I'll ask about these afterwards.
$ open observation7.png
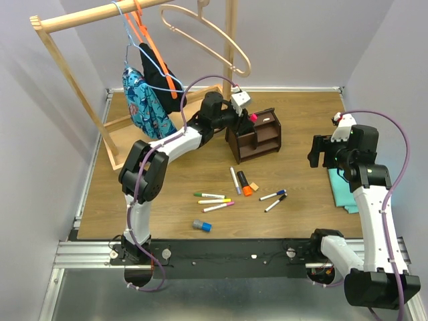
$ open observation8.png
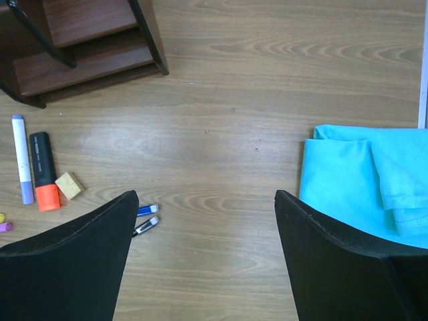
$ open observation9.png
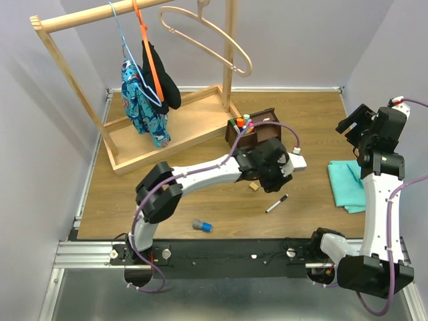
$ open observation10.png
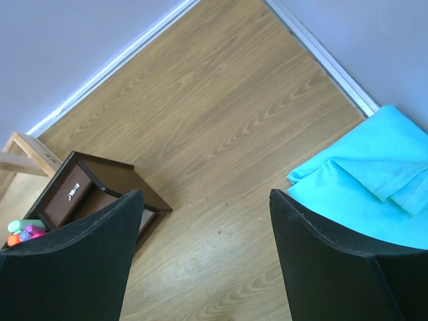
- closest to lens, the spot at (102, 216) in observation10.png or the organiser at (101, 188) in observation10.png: The spot at (102, 216) in observation10.png.
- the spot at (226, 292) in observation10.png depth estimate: 40.5 centimeters.
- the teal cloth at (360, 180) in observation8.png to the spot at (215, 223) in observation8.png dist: 18.9 centimeters.
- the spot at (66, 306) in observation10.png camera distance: 7.4 centimeters.
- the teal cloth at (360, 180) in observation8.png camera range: 31.6 centimeters.
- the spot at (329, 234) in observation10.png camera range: 8.3 centimeters.
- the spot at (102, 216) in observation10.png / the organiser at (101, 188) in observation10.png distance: 28.3 centimeters.
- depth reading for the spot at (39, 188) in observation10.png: 58.9 centimeters.
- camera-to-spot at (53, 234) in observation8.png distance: 8.7 centimeters.
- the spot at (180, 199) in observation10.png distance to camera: 46.4 centimeters.
